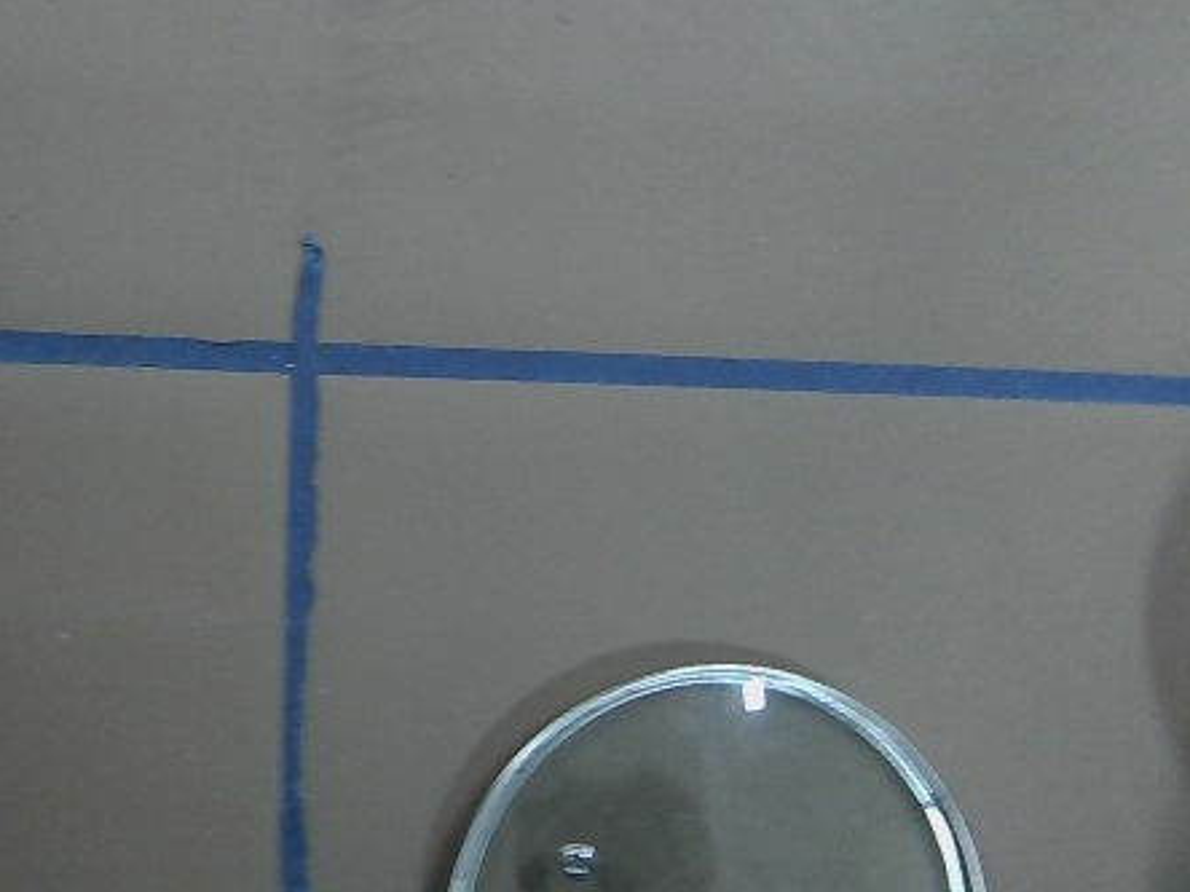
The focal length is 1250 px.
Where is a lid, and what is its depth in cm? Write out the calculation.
Position in the image: (714, 831)
Edge pixels: (462, 854), (974, 854)
Apparent size = 974 - 462 = 512 px
True size ~ 16.9 cm
Distance = focal length * true size / apparent size = 1250 * 16.9 / 512 = 41.3 cm
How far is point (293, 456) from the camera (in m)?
0.39
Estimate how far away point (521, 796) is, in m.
0.39
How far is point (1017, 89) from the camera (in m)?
0.41
